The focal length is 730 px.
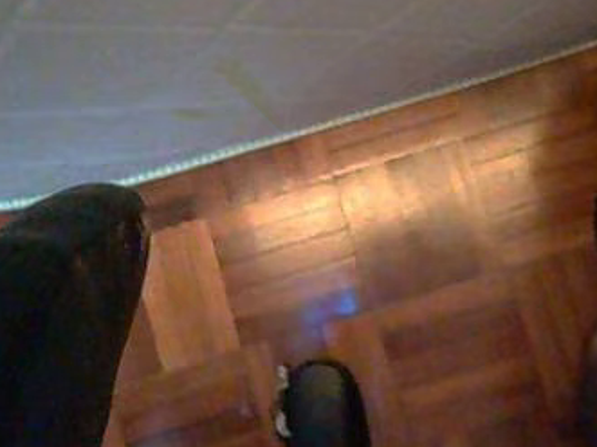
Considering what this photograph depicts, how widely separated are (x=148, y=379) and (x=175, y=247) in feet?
0.404

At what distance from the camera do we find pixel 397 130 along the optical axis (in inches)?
25.95

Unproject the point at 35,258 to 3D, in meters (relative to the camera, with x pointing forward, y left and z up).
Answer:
(0.075, 0.026, -0.003)

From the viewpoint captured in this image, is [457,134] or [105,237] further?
[457,134]

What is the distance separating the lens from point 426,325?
66.3cm

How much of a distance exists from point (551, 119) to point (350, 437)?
0.331 metres

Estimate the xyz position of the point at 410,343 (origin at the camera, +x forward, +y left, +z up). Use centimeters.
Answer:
(66.5, -10.2, -10.8)

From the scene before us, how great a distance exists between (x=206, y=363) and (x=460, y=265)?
250 millimetres

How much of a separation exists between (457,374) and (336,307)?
126 millimetres

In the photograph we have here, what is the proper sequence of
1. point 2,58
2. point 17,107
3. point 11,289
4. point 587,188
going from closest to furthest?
point 11,289, point 2,58, point 17,107, point 587,188

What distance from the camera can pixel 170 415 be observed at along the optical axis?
2.283 feet

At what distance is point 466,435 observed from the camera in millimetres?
664

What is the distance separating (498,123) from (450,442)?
0.964 ft

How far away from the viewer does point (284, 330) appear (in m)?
0.679

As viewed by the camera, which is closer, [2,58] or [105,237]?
[105,237]

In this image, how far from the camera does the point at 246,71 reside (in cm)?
43.7

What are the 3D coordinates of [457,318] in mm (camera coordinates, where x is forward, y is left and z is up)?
(660, -145, -86)

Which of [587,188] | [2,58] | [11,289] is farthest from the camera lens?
[587,188]

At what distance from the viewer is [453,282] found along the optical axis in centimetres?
65.9

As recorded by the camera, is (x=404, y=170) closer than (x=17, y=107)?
No

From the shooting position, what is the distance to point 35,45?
333mm

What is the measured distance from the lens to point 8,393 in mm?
67

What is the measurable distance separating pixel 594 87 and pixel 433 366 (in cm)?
29.4
